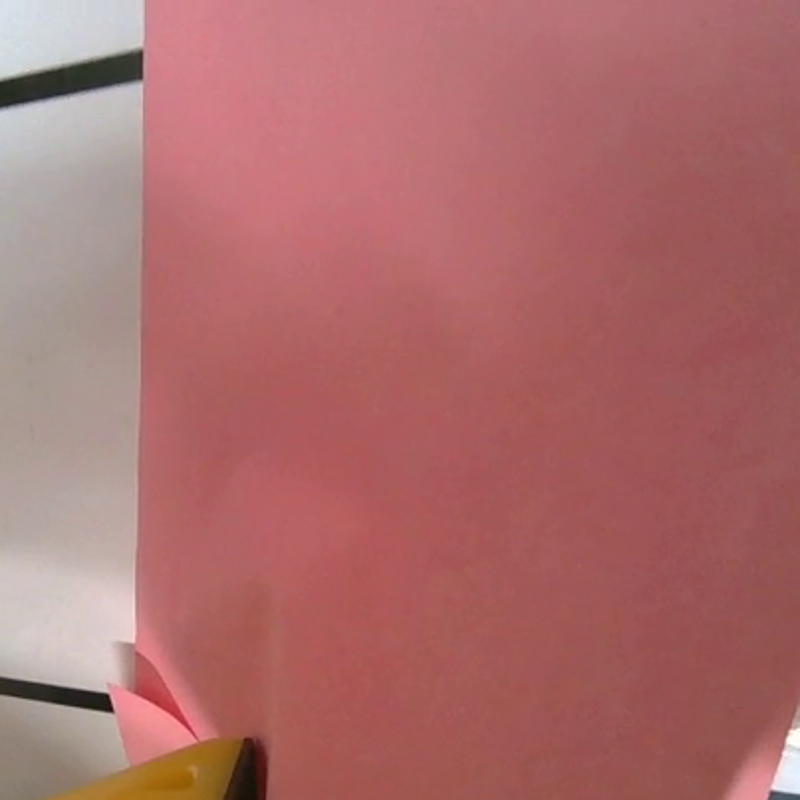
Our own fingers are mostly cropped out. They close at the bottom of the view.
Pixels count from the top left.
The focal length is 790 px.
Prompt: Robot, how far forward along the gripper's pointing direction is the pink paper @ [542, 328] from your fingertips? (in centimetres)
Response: 2.2 cm

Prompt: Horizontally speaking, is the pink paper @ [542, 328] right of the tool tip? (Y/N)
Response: Y

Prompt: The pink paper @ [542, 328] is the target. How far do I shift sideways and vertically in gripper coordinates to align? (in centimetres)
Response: right by 2.5 cm and up by 4.8 cm

